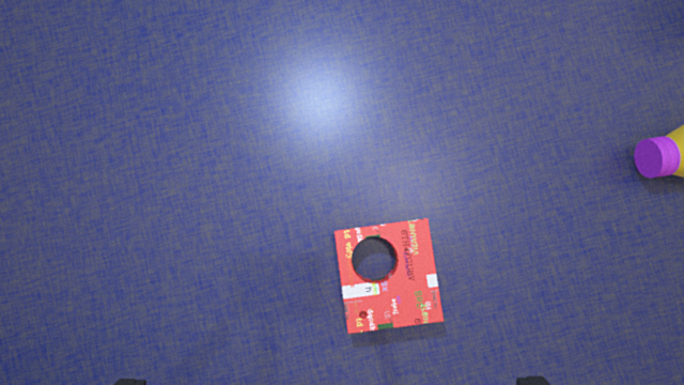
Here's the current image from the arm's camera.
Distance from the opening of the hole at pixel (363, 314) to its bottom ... 0.006 metres
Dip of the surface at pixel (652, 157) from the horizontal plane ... 90 degrees
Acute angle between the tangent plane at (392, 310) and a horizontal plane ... 0 degrees
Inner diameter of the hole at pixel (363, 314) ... 0.006 metres
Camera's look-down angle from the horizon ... 85 degrees
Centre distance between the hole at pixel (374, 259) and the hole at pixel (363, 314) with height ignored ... 0.042 metres
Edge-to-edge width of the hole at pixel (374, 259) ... 0.036 metres
